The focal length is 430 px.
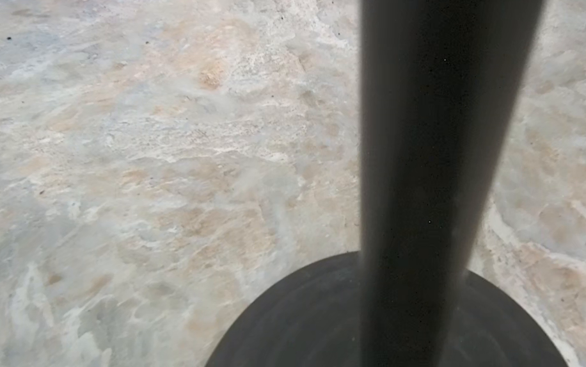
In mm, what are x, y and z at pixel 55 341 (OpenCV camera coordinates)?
(-77, 50, 158)

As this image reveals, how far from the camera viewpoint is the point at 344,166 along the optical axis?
20.5cm

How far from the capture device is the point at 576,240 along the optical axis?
0.16 m

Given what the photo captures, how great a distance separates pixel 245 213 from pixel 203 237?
1.9cm

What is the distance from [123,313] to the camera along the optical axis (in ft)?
0.53

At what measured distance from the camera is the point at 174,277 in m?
0.17

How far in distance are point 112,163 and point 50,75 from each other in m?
0.10

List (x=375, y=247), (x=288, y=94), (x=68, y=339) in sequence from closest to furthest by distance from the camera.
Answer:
(x=375, y=247)
(x=68, y=339)
(x=288, y=94)

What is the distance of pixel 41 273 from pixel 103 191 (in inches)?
1.68

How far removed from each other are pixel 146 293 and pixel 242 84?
13.8 cm

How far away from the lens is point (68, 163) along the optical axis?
0.23 m

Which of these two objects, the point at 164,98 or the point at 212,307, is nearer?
the point at 212,307

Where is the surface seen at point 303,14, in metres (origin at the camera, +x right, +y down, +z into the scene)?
(0.011, -0.117, 0.331)

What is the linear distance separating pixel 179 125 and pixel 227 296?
110 millimetres

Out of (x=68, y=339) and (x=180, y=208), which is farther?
(x=180, y=208)

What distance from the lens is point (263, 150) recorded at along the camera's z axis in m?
0.22

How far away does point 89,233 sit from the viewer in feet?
0.63

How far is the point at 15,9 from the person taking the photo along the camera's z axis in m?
0.37

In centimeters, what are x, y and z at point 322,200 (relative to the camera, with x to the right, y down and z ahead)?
(1.4, 0.7, 19.0)

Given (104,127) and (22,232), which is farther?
(104,127)

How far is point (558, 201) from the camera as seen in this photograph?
0.17 meters

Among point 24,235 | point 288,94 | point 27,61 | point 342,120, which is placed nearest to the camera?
point 24,235

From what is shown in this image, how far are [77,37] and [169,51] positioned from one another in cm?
7.0
